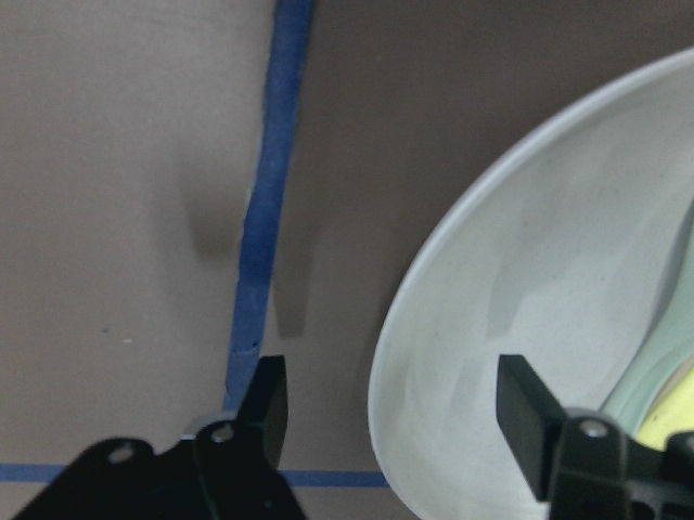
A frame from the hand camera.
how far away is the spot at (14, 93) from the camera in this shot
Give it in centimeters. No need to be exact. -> around 12 cm
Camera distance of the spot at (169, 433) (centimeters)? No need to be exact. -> around 19 cm
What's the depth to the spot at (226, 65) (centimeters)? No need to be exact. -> around 13 cm
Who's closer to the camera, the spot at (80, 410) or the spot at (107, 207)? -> the spot at (107, 207)
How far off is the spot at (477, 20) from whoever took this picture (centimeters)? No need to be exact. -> around 13 cm
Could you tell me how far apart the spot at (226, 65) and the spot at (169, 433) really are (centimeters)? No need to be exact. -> around 13 cm
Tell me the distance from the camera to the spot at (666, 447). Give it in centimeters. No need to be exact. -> around 10 cm
